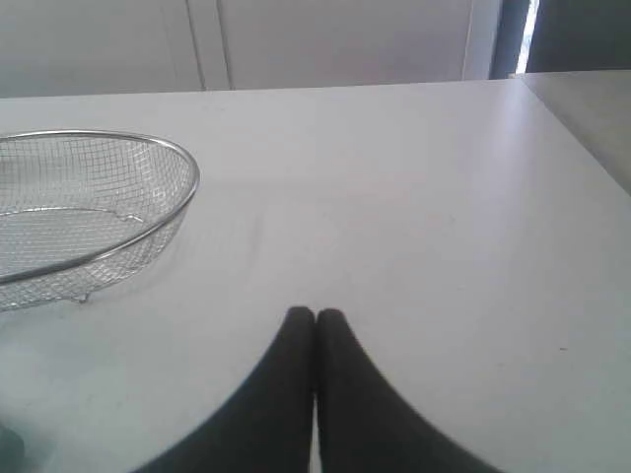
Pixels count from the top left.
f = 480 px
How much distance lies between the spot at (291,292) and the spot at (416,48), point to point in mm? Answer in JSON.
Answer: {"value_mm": 820}
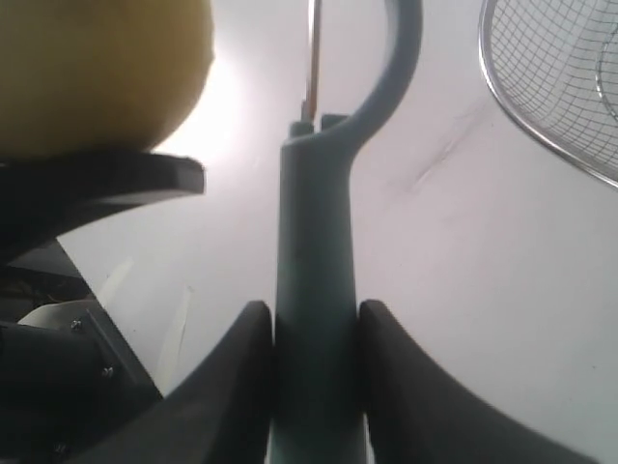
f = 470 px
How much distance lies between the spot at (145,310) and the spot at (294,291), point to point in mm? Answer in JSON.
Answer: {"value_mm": 343}
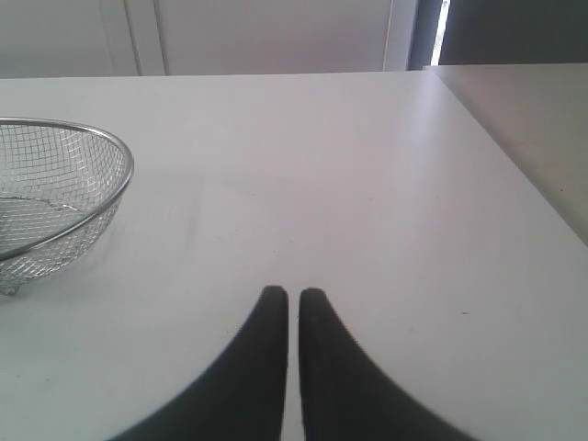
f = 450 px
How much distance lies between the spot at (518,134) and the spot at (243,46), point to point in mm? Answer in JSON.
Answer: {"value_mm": 675}
